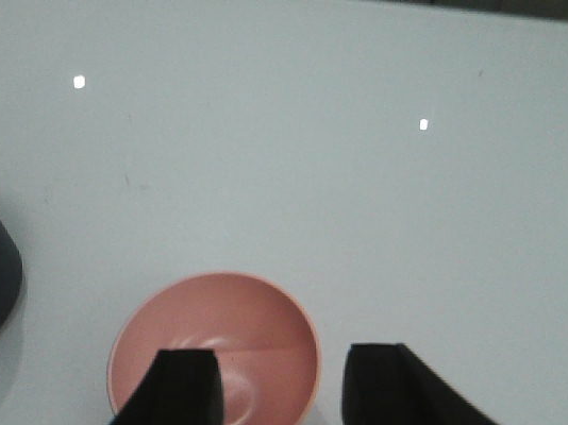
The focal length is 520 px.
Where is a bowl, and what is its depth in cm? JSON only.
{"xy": [234, 313], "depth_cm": 38.6}
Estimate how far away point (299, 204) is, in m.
0.499
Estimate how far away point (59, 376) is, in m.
0.393
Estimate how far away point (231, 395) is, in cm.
36.9
